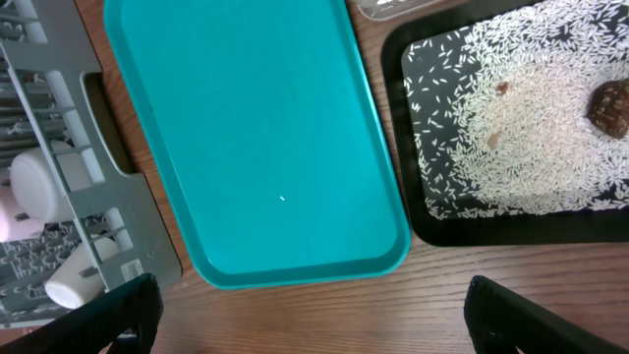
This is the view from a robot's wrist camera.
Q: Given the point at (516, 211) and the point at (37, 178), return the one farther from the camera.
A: The point at (37, 178).
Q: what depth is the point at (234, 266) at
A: 433 mm, roughly.
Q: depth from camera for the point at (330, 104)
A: 323 mm or so.
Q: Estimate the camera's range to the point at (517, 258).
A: I'd estimate 287 mm.
